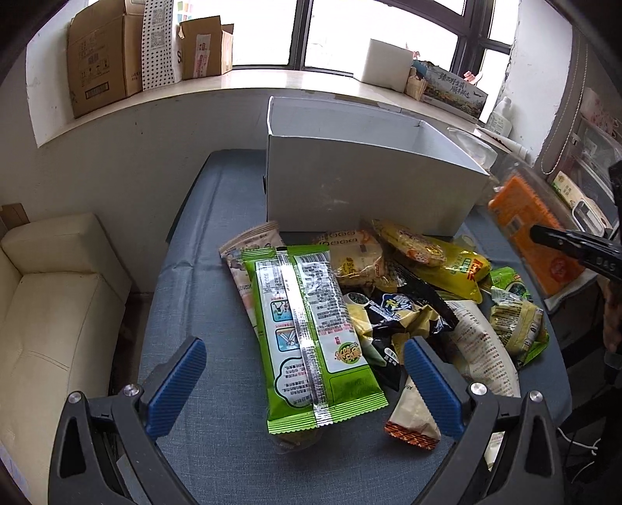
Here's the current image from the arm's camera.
Prompt: Looking at this photo, is the spot at (289, 429) farther from the camera than the spot at (201, 277)?
Response: nope

Prompt: Tell me which of the spot at (303, 383) and the spot at (130, 264) sits nearer to the lens.
Response: the spot at (303, 383)

Prompt: What's the spatial distance between the spot at (289, 429) and the spot at (201, 277)? Round it.
Response: 17cm

Prompt: Need depth of the spot at (422, 198) from the camera. Round it.
Response: 26cm

Prompt: How much distance separates the camera from the spot at (357, 253)? Round it.
Response: 24cm

Prompt: So how far away from us is the spot at (452, 340) in this picture? Round it.
Response: 19cm

